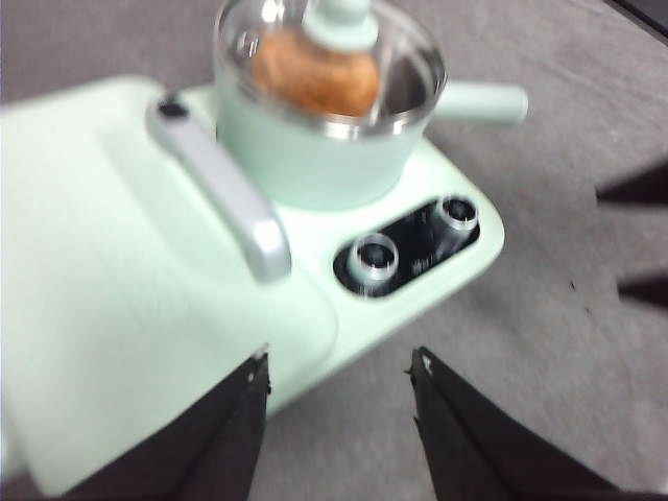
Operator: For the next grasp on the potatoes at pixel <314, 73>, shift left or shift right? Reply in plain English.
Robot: In this image, the potatoes at pixel <314, 73> sits on the gripper's left.
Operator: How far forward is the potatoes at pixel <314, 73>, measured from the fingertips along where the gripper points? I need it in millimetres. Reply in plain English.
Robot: The remaining forward travel before the fingers are even with the potatoes at pixel <314, 73> is 245 mm.
